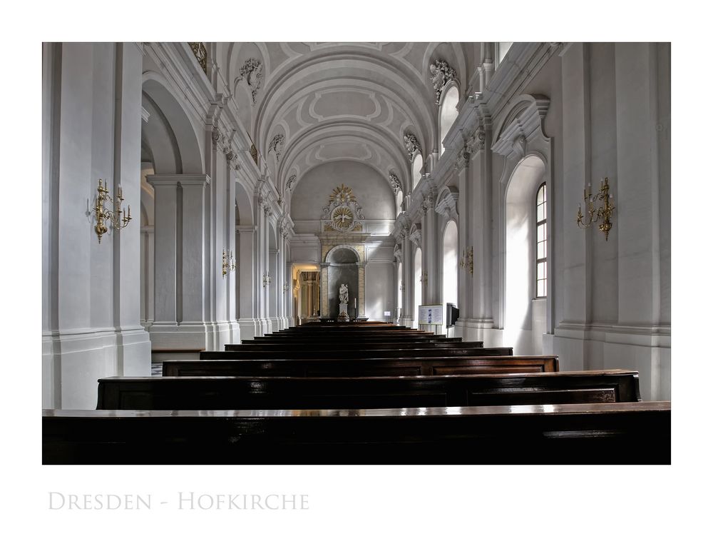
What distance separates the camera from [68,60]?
4293 millimetres

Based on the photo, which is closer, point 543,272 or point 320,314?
point 543,272

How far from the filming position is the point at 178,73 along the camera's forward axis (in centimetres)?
782

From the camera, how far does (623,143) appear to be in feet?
16.1

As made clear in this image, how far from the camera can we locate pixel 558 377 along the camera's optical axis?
343 cm

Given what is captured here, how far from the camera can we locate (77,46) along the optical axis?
14.7 feet

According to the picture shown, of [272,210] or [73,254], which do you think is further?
[272,210]

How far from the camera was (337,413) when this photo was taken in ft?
6.34

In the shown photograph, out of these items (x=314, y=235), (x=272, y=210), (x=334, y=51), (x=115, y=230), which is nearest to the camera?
(x=115, y=230)

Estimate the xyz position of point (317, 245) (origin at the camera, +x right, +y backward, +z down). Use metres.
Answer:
(-2.13, -26.25, -1.60)

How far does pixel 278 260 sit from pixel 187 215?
472 inches

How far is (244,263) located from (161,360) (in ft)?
20.5

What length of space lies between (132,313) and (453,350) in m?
3.73

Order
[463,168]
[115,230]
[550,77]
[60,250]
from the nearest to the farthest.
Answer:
[60,250], [115,230], [550,77], [463,168]

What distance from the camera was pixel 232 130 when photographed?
11.0 meters

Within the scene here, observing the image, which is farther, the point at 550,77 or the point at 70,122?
the point at 550,77

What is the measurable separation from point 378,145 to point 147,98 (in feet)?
51.1

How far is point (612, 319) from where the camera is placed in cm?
529

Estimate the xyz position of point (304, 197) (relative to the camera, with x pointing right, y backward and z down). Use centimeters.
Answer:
(-282, -2612, -420)

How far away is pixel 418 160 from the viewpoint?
19797 millimetres

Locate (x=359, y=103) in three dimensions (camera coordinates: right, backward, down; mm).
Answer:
(129, -19250, -6856)

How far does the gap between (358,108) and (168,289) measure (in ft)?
43.5

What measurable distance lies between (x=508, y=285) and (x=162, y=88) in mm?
6755
